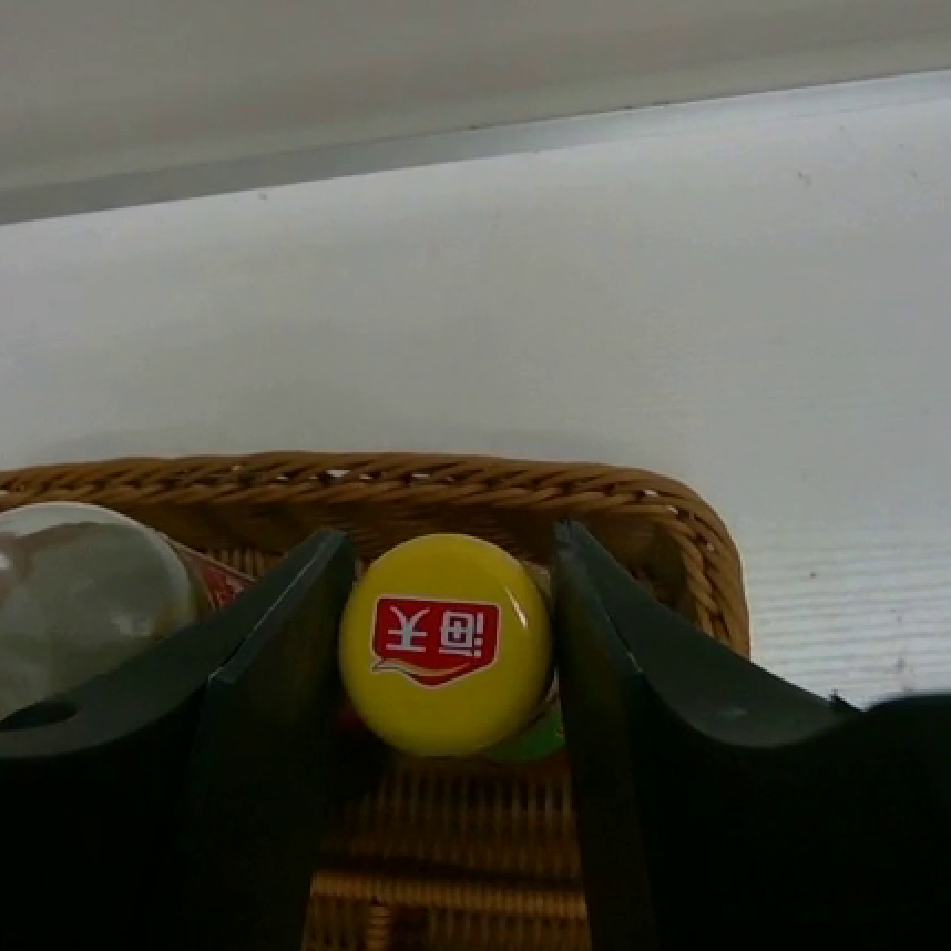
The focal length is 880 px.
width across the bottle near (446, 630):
0.03 meters
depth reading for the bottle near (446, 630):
0.12 meters
